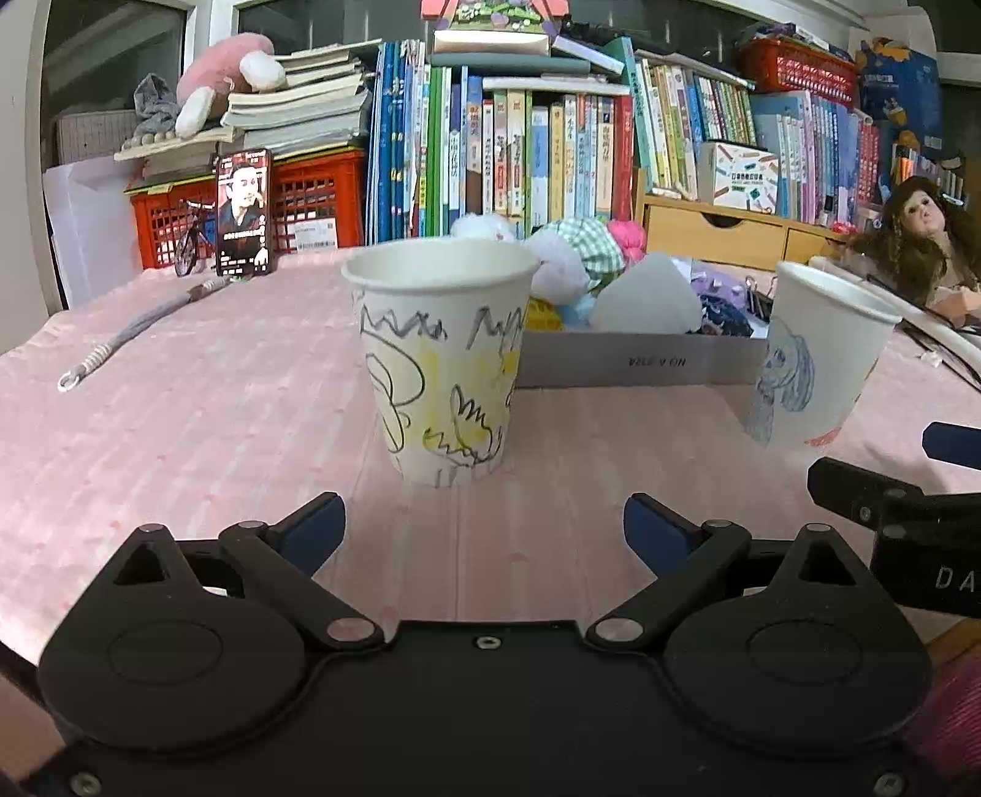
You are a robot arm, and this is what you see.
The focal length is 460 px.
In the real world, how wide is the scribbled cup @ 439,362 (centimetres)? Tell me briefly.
A grasp on the scribbled cup @ 439,362 requires a jaw opening of about 5.7 centimetres.
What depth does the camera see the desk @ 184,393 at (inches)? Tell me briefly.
Looking through the camera, the desk @ 184,393 is about 9.5 inches away.
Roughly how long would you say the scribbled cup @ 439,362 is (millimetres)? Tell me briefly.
Lengthwise, the scribbled cup @ 439,362 comes in at around 102 millimetres.
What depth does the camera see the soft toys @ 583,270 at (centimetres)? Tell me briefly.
From the viewpoint of this photo, the soft toys @ 583,270 is 29.5 centimetres away.
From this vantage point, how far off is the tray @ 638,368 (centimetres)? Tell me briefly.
In camera coordinates, the tray @ 638,368 has a depth of 25.0 centimetres.
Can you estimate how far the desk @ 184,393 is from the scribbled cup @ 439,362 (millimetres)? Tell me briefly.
The estimated distance from the desk @ 184,393 to the scribbled cup @ 439,362 is 195 millimetres.
